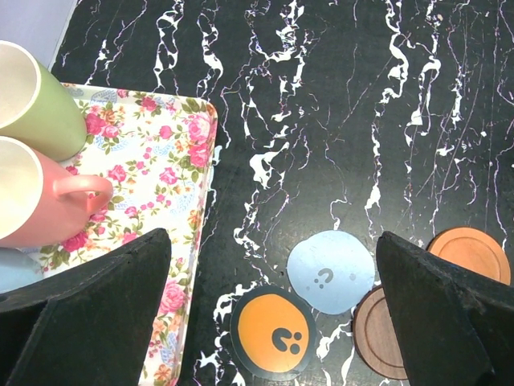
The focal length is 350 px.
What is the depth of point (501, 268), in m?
0.359
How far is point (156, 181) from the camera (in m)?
0.365
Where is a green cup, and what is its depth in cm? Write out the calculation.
Location: (6, 100)
Edge pixels: (4, 135), (29, 53)
Apparent size = √((29 - 4)² + (135 - 53)²) = 86 px
True size ≈ 7.1 cm
Distance from the camera = focal length · true size / apparent size = 350 · 7.1 / 86 = 28.9 cm
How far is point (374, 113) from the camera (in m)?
0.399
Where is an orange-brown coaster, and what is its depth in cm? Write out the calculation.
Location: (463, 245)
Edge pixels: (438, 235), (509, 264)
Apparent size = √((509 - 438)² + (264 - 235)²) = 77 px
True size ≈ 8.0 cm
Distance from the camera = focal length · true size / apparent size = 350 · 8.0 / 77 = 36.4 cm
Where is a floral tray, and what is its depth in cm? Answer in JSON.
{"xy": [148, 149], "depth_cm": 37.2}
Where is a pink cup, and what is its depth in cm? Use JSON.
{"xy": [30, 220], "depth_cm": 25.4}
